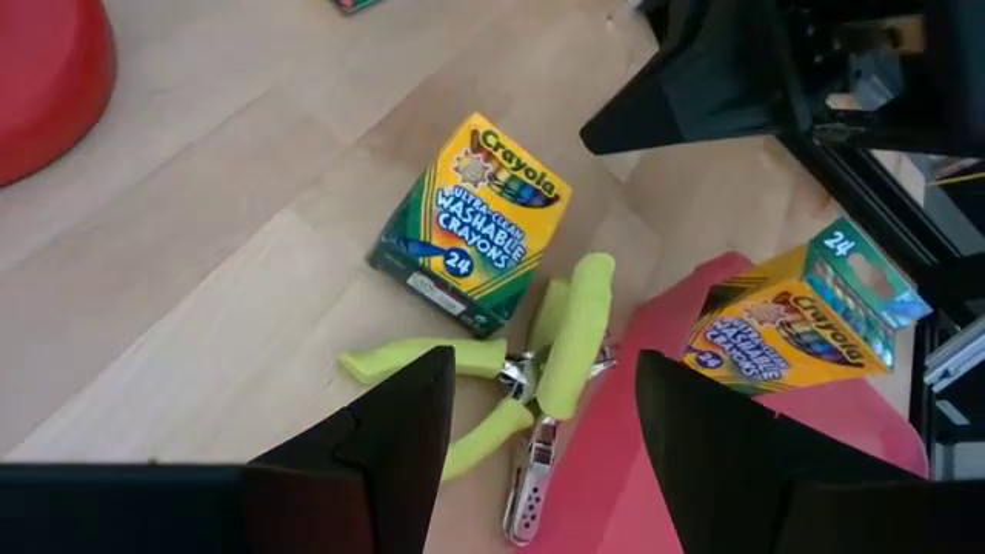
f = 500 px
The forward distance from the fingertips along the tool axis to the crayon box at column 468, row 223 is 5.9 in.
The side-to-side move that centers the gripper on the crayon box is 1.0 in left.
